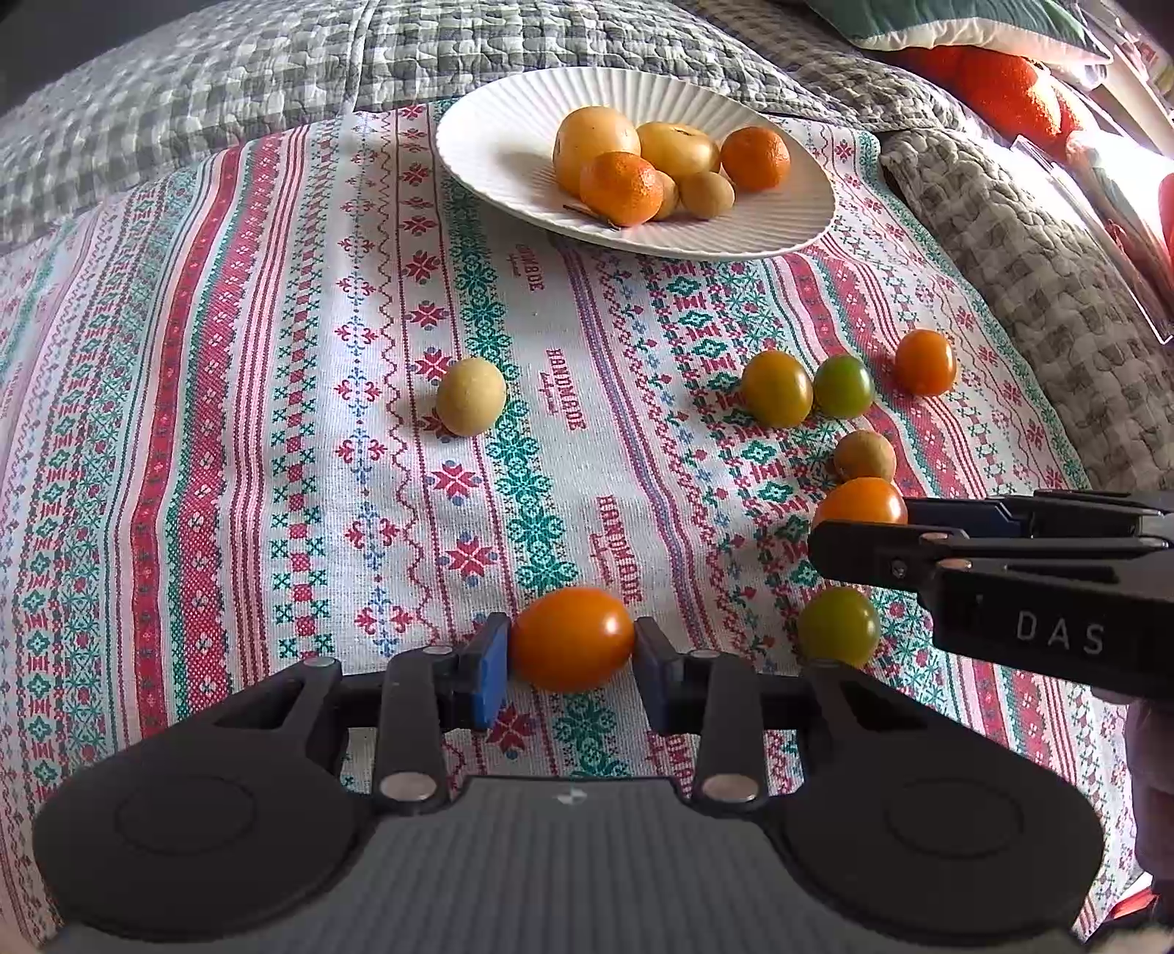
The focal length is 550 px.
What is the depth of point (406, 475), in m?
0.180
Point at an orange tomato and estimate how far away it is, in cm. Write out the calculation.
Position in the image: (573, 637)
Edge pixels: (571, 587), (571, 693)
Apparent span = 693 - 587 = 106 px
Actual span ≈ 2.9 cm
Depth = focal length × actual span / apparent span = 550 × 2.9 / 106 = 15.0 cm
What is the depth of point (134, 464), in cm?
17.4
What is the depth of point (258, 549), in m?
0.163
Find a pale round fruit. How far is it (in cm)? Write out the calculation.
Position in the image: (472, 397)
Edge pixels: (449, 432), (492, 363)
Apparent span = √((492 - 449)² + (432 - 363)²) = 81 px
Actual span ≈ 2.9 cm
Depth = focal length × actual span / apparent span = 550 × 2.9 / 81 = 19.7 cm
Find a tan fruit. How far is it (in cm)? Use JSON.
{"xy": [864, 456], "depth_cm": 18.7}
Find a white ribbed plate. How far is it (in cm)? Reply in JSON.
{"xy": [500, 147], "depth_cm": 24.5}
